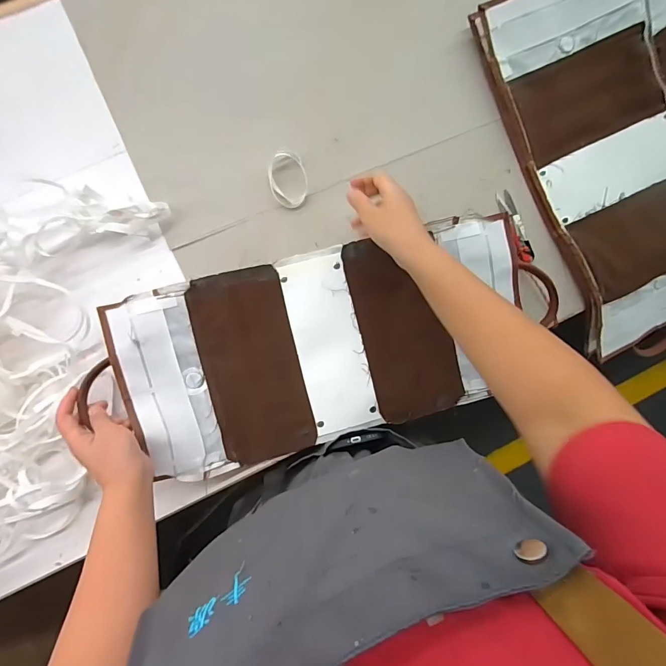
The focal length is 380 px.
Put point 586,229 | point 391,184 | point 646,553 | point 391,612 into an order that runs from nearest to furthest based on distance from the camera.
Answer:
point 391,612, point 646,553, point 391,184, point 586,229

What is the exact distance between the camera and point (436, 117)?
561 millimetres

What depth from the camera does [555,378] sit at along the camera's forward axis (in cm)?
30.6

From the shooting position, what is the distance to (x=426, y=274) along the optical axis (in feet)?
1.226

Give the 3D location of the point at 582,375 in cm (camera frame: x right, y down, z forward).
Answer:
(19.8, 3.4, 30.2)

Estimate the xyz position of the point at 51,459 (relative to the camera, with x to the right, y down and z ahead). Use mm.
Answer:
(-372, 167, 502)

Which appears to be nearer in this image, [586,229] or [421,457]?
[421,457]

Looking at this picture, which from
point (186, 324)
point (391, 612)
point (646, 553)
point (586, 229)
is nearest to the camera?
point (391, 612)

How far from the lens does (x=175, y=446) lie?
1.490ft

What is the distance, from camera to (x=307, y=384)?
0.514 m

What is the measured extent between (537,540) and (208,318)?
416mm

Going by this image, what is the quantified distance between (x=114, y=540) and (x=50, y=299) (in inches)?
13.09

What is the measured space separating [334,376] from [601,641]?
0.387 meters

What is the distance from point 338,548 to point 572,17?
2.306 feet

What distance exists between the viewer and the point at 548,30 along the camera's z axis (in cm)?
51.3

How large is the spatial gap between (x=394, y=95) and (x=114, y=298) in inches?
19.26

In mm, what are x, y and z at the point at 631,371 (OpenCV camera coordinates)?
(1151, 148, 1465)

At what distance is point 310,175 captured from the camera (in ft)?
1.643

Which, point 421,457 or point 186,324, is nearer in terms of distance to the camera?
point 421,457

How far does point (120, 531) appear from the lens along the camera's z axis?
1.177 feet

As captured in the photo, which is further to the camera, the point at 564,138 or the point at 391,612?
the point at 564,138

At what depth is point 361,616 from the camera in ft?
0.520

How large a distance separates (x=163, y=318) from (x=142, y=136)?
0.827 feet
